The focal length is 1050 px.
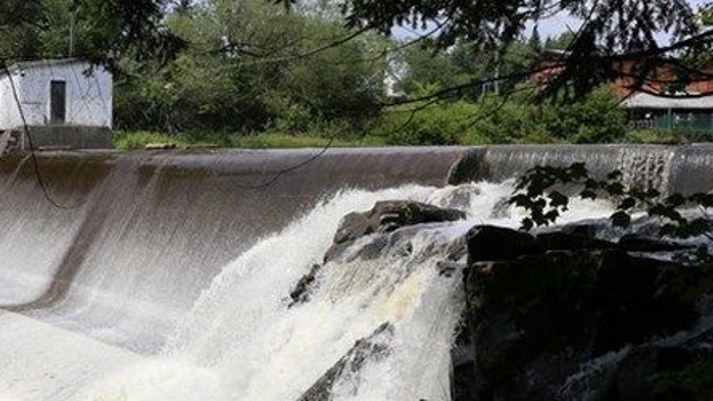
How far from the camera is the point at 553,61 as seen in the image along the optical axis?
3.84m

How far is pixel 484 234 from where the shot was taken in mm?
5638

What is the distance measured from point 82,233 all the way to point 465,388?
32.7 feet

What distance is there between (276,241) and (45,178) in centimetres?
747

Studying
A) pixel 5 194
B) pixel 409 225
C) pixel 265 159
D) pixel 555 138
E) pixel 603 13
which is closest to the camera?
pixel 603 13

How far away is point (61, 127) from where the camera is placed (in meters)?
23.5

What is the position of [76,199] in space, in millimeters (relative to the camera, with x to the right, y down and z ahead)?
(-4113, -13, 15535)

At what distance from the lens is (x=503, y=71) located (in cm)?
463

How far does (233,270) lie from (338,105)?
687cm

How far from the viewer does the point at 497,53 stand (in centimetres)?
434

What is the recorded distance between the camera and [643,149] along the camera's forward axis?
982 centimetres

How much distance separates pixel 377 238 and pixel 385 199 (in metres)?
1.72

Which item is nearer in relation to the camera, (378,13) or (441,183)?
(378,13)

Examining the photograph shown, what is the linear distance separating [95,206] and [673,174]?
840 centimetres

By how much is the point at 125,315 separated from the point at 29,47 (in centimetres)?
2246

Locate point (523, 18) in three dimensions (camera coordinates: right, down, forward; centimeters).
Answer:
(66, -72, 413)

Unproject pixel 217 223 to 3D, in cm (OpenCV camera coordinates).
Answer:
(-158, 26, 1198)

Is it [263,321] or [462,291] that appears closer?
[462,291]

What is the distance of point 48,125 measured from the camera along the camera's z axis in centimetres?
2330

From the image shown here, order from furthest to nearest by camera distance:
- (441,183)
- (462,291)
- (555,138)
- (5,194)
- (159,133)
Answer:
1. (159,133)
2. (555,138)
3. (5,194)
4. (441,183)
5. (462,291)

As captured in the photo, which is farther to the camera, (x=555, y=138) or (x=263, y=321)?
(x=555, y=138)

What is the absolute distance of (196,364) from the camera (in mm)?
9233

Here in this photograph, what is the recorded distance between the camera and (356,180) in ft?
37.4
